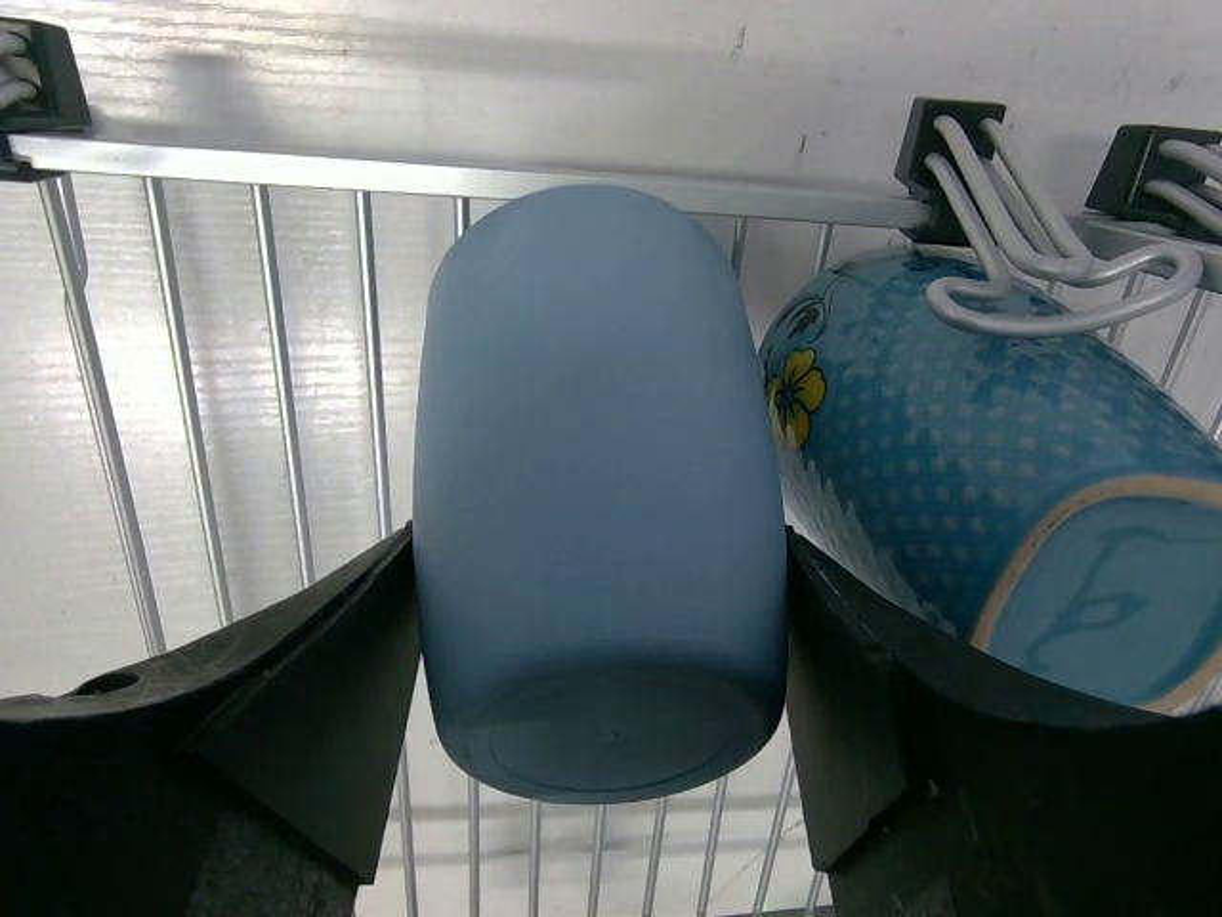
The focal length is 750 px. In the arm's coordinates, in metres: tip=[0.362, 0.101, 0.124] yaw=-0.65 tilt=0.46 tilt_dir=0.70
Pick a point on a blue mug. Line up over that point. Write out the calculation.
Blue mug: at (1012, 486)
Going straight down, the gripper lands at: (599, 547)
Offset right in the image ≈ 0.065 m
Offset up in the image ≈ 0.023 m
Image right, in the arm's axes = (cos(yaw), sin(yaw)) = (cos(-0.65), sin(-0.65)) = (0.796, -0.605)
Image up, in the arm's axes = (-sin(yaw), cos(yaw)) = (0.605, 0.796)
Move = offset right × image right + offset up × image up = 0.065 × (0.796, -0.605) + 0.023 × (0.605, 0.796) = (0.066, -0.021) m
New position = tip + move = (0.362, 0.101) + (0.066, -0.021) = (0.428, 0.080) m
Distance to move = √(0.066² + (-0.021)²) = 0.069 m
Lined up already (within 0.02 m)? 0.069 ≥ 0.02, so no
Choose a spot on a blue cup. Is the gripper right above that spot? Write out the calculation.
Blue cup: at (600, 520)
Going straight down, the gripper lands at: (599, 547)
Offset right in the image ≈ -0.001 m
Offset up in the image ≈ 0.023 m
Image right, in the arm's axes = (cos(yaw), sin(yaw)) = (cos(-0.65), sin(-0.65)) = (0.796, -0.605)
Image up, in the arm's axes = (-sin(yaw), cos(yaw)) = (0.605, 0.796)
Move = offset right × image right + offset up × image up = -0.001 × (0.796, -0.605) + 0.023 × (0.605, 0.796) = (0.013, 0.019) m
New position = tip + move = (0.362, 0.101) + (0.013, 0.019) = (0.375, 0.120) m
Distance to move = √(0.013² + 0.019²) = 0.023 m
Lined up (within 0.02 m)? 0.023 ≥ 0.02, so no
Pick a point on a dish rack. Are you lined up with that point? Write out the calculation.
Dish rack: at (52, 157)
Going straight down, the gripper lands at: (599, 547)
Offset right in the image ≈ -0.105 m
Offset up in the image ≈ 0.072 m
Image right, in the arm's axes = (cos(yaw), sin(yaw)) = (cos(-0.65), sin(-0.65)) = (0.796, -0.605)
Image up, in the arm's axes = (-sin(yaw), cos(yaw)) = (0.605, 0.796)
Move = offset right × image right + offset up × image up = -0.105 × (0.796, -0.605) + 0.072 × (0.605, 0.796) = (-0.040, 0.121) m
New position = tip + move = (0.362, 0.101) + (-0.040, 0.121) = (0.322, 0.222) m
Distance to move = √((-0.040)² + 0.121²) = 0.127 m
Lined up (within 0.02 m)? 0.127 ≥ 0.02, so no
